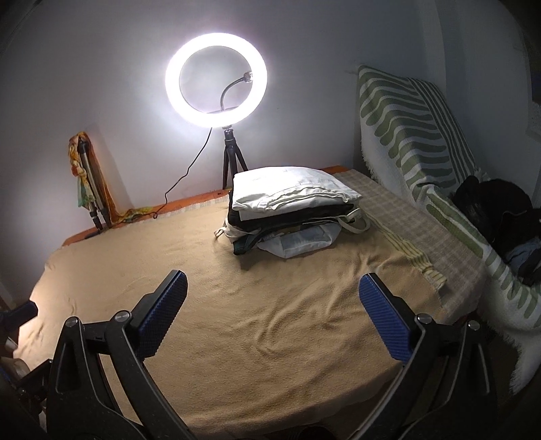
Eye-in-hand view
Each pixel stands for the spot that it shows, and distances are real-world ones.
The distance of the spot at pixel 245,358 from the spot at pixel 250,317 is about 69mm.
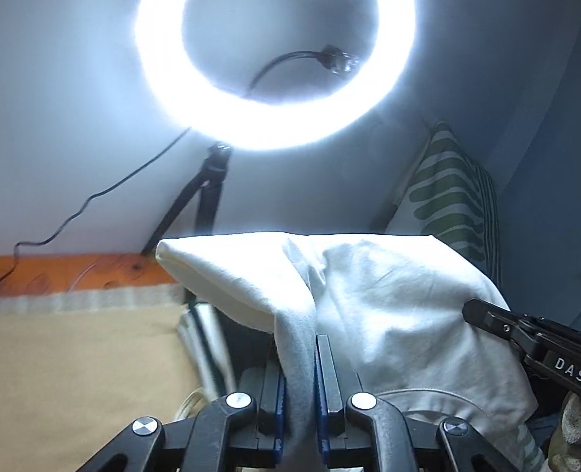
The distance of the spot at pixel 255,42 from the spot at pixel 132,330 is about 339mm.
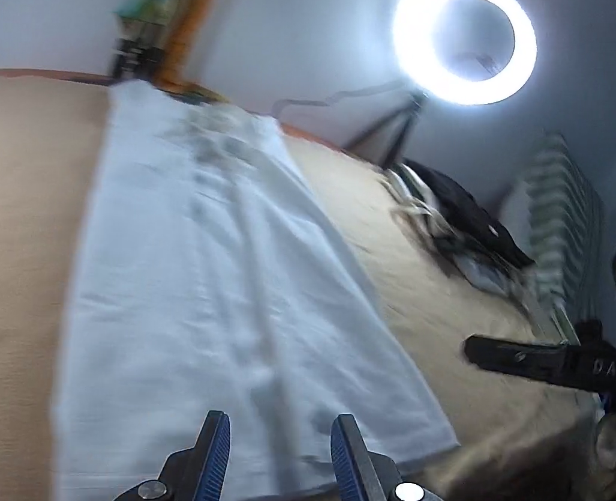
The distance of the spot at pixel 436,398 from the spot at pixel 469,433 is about 47mm.
